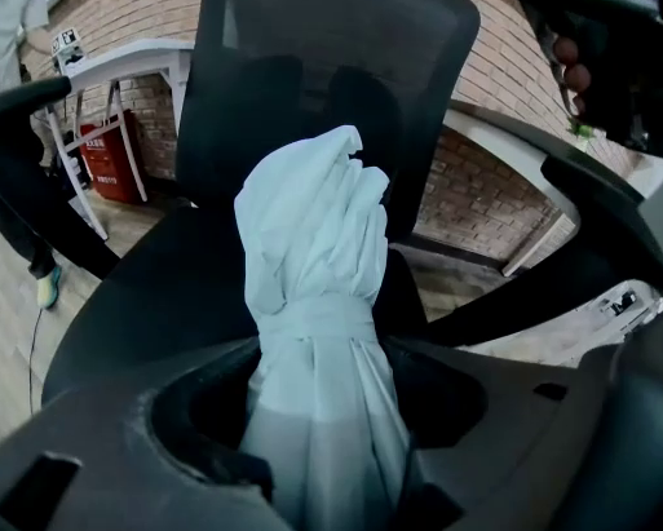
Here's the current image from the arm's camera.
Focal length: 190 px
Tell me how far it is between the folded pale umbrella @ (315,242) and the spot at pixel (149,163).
roughly 140.3 cm
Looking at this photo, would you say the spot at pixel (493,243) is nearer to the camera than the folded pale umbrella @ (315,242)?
No
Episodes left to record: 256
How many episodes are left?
256 episodes
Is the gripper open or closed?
The gripper looks open, with its dark jaws apart on either side of the pale fabric bundle.
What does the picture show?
A pale, gathered fabric bundle with a band around it, resembling a folded umbrella, is in front of a black office chair.
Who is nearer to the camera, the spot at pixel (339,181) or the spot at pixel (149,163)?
The spot at pixel (339,181) is in front.
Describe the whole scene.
A pale bundle of folded fabric with a band around it sits between the dark gripper parts, in front of a black mesh-backed chair. Behind it are brick-patterned walls, white furniture, and a red container on a light wood-look floor. Part of a person is visible at the left, and a hand holding something dark is at the upper right.
